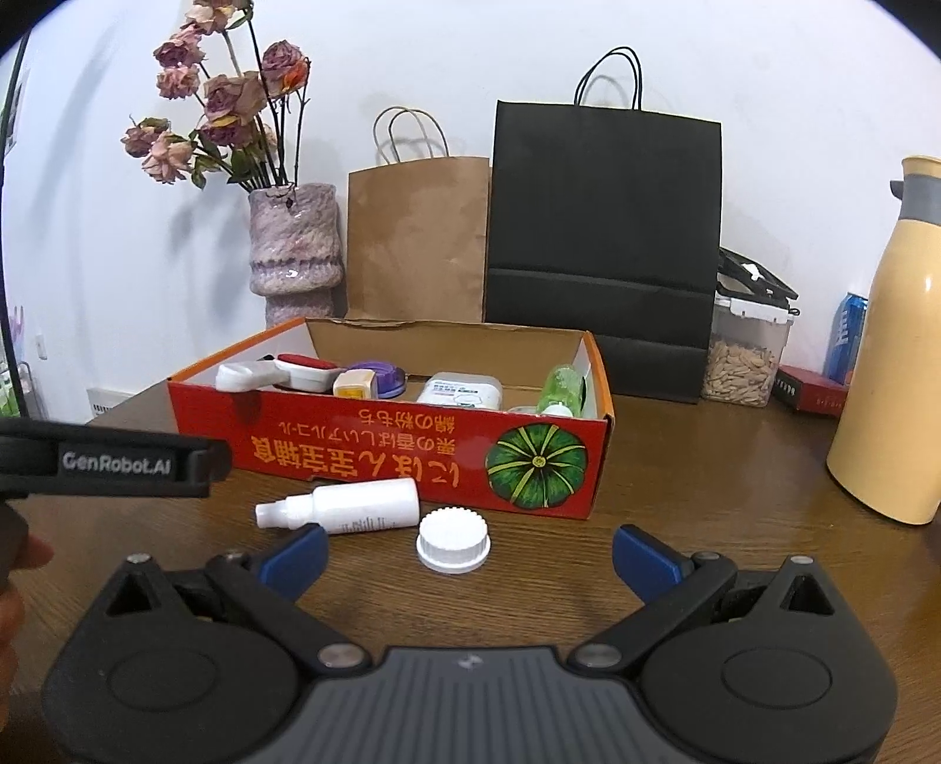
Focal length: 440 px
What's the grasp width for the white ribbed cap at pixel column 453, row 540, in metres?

0.039 metres

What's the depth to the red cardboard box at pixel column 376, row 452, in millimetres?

266 millimetres

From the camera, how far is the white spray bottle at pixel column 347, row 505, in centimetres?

23.1 centimetres

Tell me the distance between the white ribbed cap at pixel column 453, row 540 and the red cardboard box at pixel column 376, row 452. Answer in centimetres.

7.9 centimetres

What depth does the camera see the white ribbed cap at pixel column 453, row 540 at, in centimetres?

22.1 centimetres

